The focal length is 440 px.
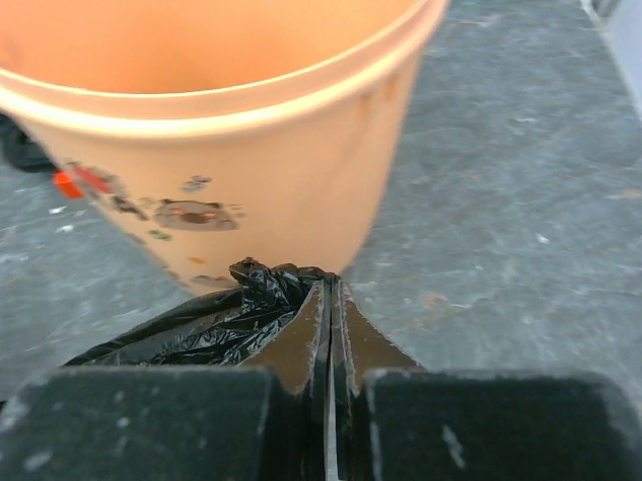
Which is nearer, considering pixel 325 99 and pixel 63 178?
pixel 325 99

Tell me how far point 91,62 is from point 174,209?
158 mm

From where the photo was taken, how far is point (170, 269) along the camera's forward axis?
294 millimetres

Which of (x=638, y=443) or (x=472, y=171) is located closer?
(x=638, y=443)

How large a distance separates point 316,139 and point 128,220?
0.117 metres

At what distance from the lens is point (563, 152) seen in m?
0.447

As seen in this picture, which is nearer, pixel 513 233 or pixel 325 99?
pixel 325 99

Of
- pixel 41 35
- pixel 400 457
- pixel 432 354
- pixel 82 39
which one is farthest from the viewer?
pixel 432 354

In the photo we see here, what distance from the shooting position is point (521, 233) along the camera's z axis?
401 mm

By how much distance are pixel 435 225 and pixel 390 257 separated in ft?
0.183

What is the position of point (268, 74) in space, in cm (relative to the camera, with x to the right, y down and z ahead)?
(-4.5, -14.4, 38.0)

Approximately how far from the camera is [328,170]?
205 millimetres

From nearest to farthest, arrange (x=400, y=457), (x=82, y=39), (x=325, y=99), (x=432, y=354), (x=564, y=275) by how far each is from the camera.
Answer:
(x=400, y=457) → (x=325, y=99) → (x=82, y=39) → (x=432, y=354) → (x=564, y=275)

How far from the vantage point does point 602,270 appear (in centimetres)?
38.2

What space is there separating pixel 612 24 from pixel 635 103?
6.37 inches

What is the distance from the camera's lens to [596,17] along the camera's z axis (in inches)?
22.01

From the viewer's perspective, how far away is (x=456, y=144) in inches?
17.76

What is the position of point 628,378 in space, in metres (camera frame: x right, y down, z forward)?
(0.245, 0.110, 0.337)

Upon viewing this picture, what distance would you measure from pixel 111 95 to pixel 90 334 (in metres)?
0.272

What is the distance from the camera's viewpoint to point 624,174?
0.434m

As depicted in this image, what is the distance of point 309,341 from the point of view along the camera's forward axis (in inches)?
3.63

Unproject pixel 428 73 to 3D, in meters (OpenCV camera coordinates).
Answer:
(0.125, -0.194, 0.502)

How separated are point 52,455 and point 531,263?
411 millimetres
